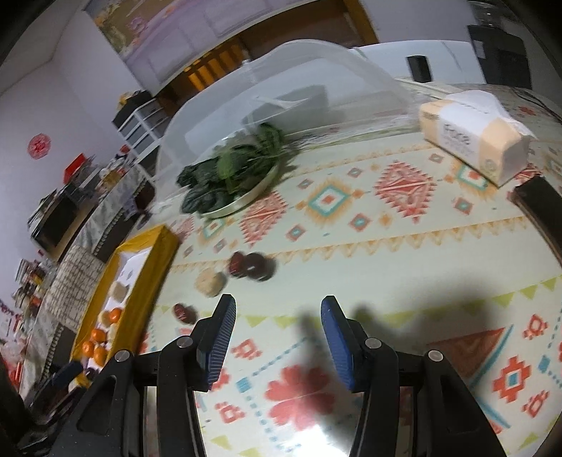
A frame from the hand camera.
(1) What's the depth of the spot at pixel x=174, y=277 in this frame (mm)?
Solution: 296 mm
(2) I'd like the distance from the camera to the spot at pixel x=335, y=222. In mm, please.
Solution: 226 mm
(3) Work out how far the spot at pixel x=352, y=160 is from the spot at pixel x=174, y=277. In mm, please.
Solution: 310 mm
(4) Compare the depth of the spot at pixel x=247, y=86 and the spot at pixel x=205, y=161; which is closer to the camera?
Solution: the spot at pixel x=205, y=161
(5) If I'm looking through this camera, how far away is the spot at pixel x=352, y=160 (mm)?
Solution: 289 mm
